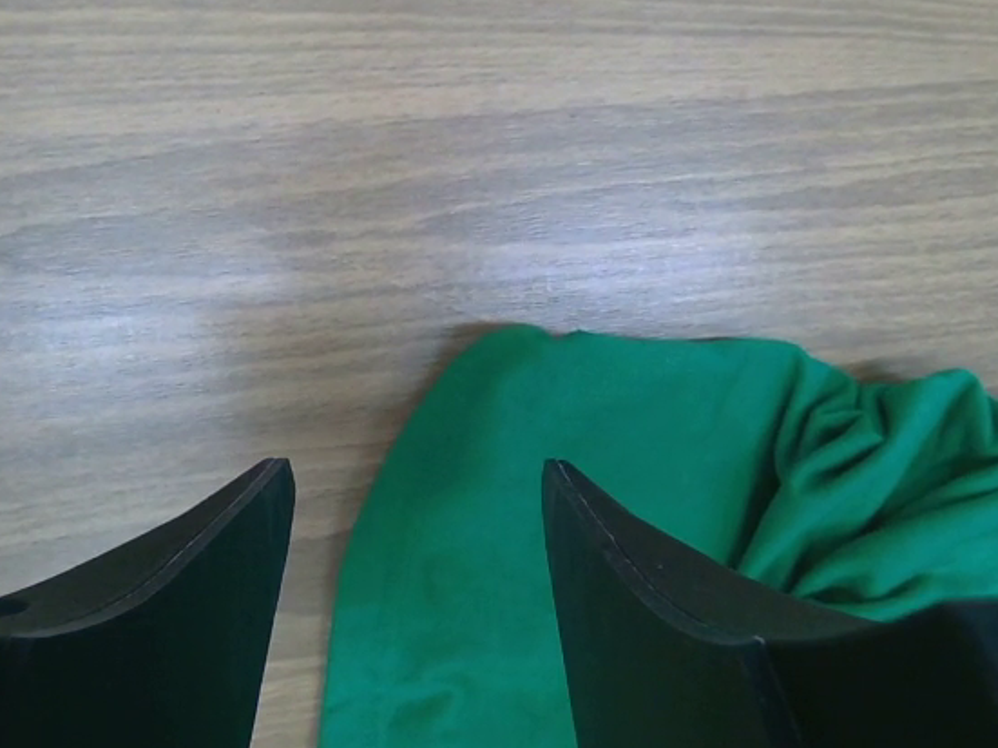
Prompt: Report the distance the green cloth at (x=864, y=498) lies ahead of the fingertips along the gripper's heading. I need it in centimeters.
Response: Around 2.2cm

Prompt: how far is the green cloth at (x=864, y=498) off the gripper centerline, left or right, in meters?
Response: Right: 0.125m

